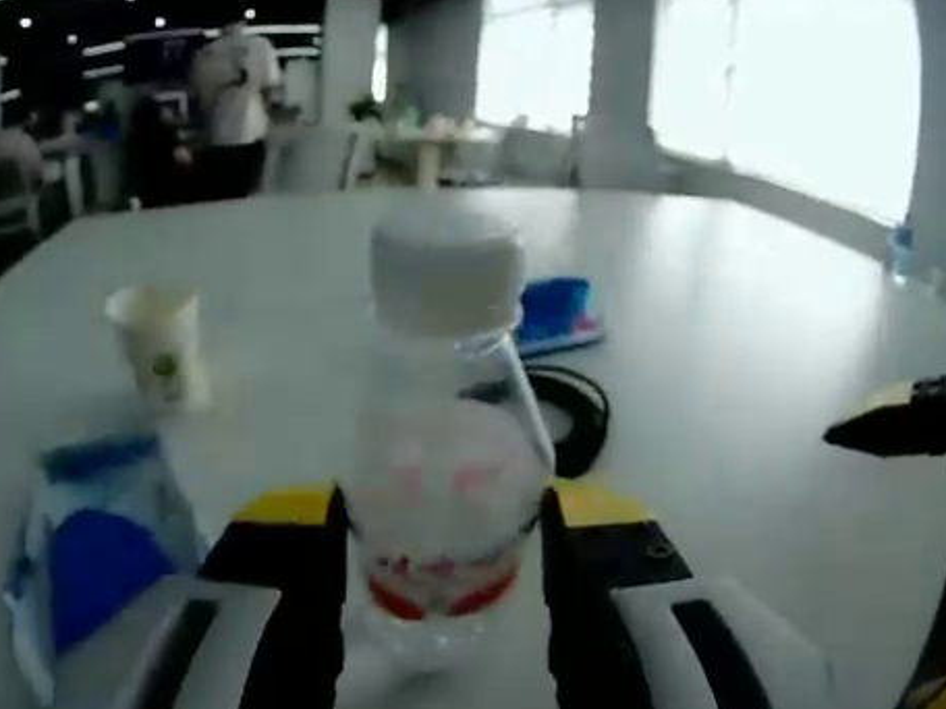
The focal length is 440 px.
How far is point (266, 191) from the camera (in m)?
1.400
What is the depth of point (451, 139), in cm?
320.4
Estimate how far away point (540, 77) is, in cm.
334.5
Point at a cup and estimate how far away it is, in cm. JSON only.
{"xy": [156, 320], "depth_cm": 23.4}
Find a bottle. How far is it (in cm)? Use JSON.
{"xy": [455, 455], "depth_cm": 8.4}
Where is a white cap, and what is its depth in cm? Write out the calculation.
Location: (447, 266)
Opposite edges: (372, 270), (523, 270)
Apparent span = 523 - 372 = 151 px
True span ≈ 3.0 cm
Depth = focal length × true span / apparent span = 440 × 3.0 / 151 = 8.7 cm
